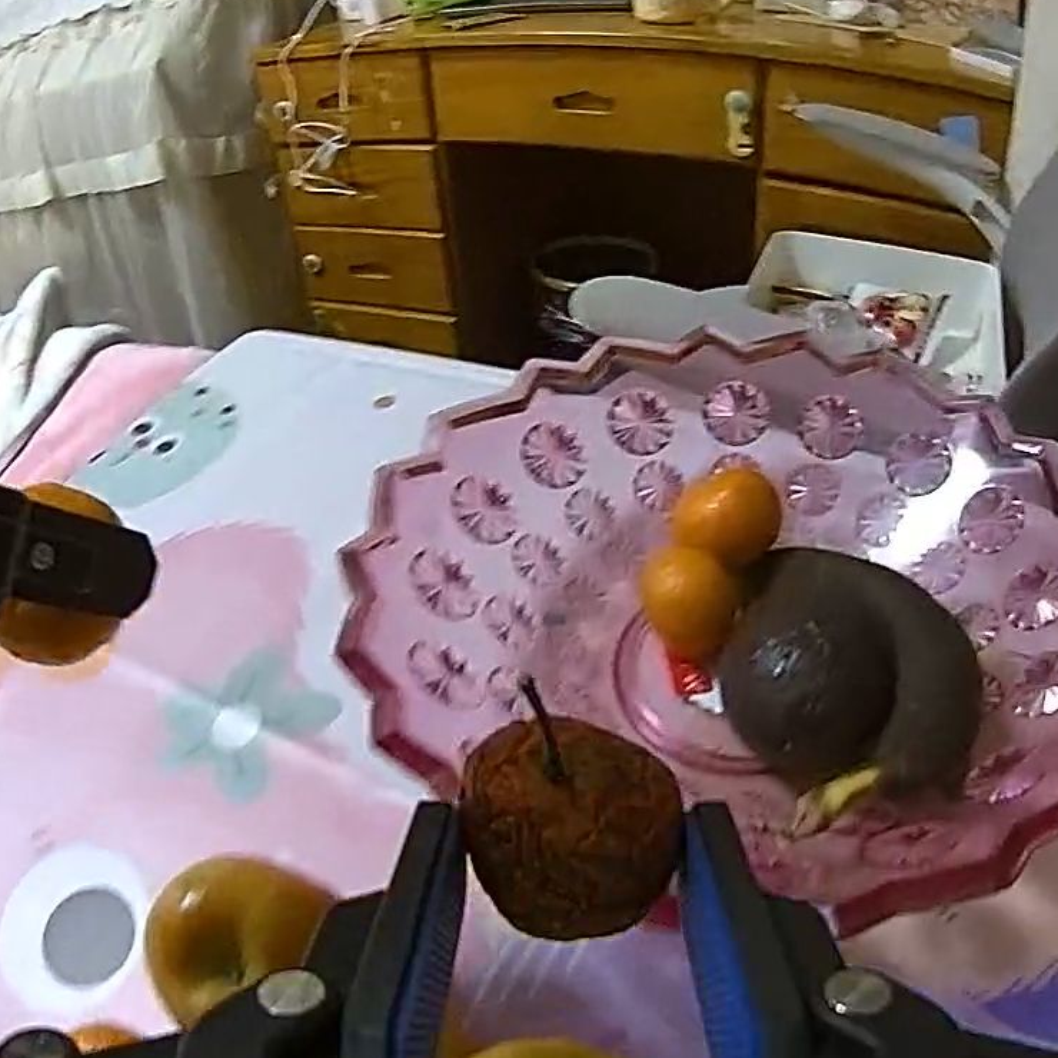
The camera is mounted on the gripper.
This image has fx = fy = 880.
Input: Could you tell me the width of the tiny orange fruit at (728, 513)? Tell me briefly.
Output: Roughly 4.0 centimetres.
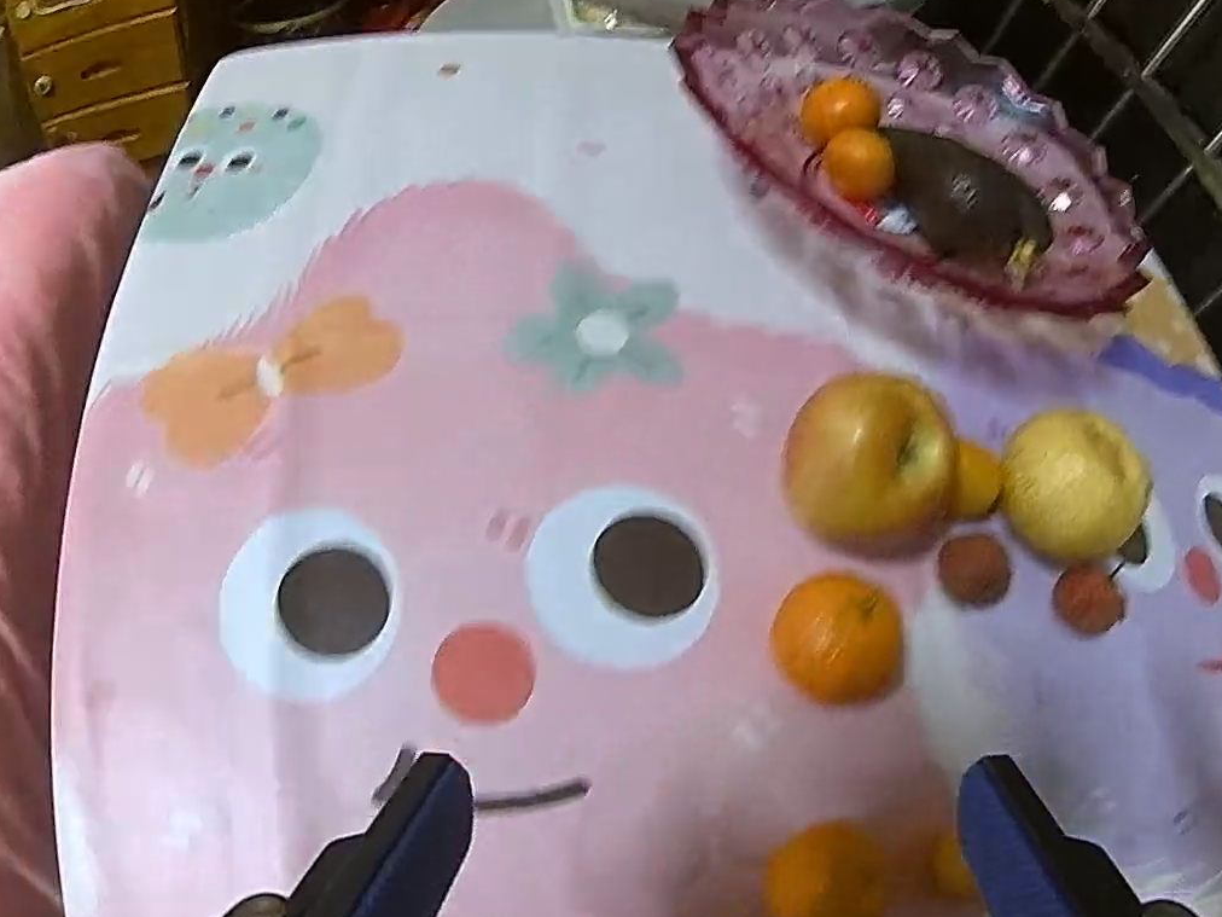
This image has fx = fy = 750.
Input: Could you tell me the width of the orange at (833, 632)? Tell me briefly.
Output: Roughly 4.4 centimetres.
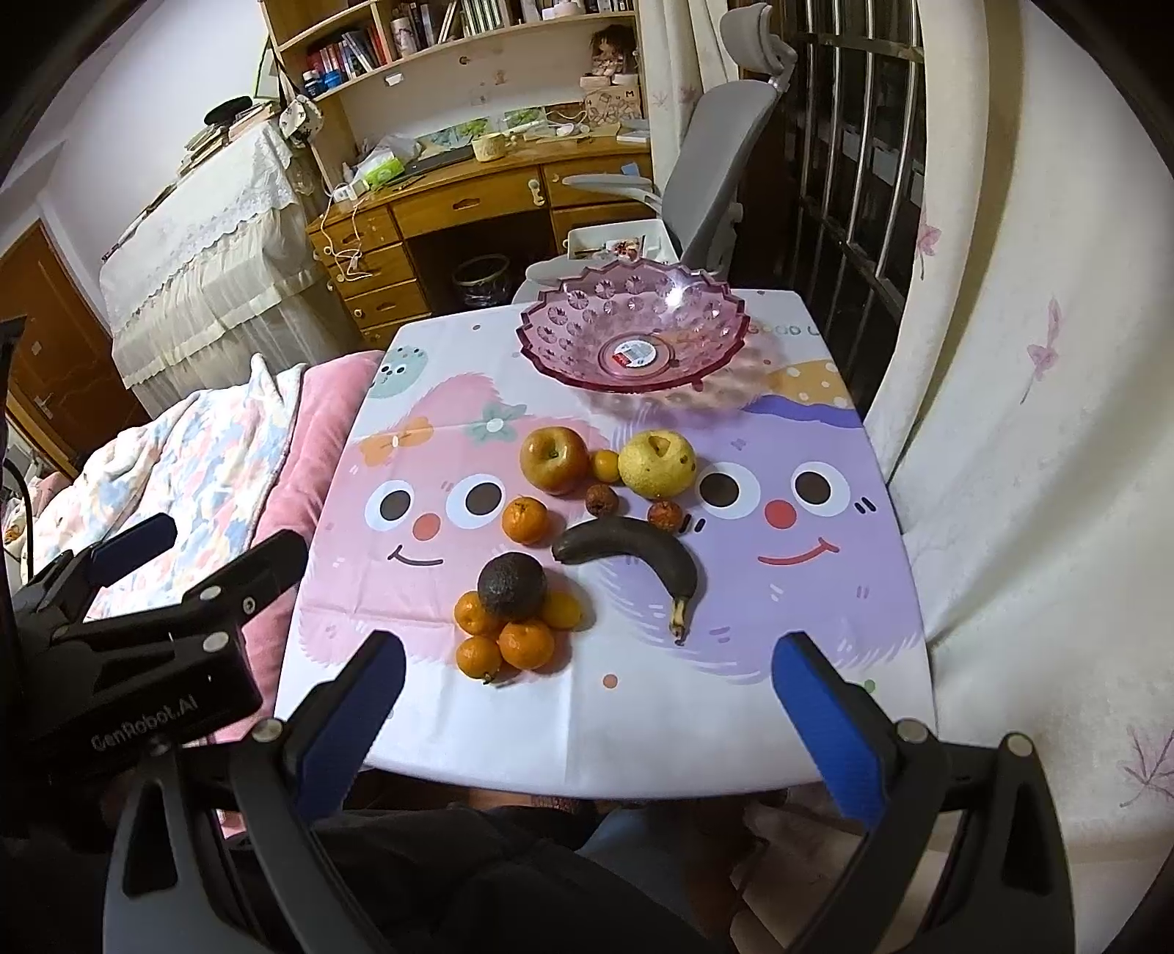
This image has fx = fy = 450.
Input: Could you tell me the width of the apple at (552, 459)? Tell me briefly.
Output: Roughly 6.6 centimetres.
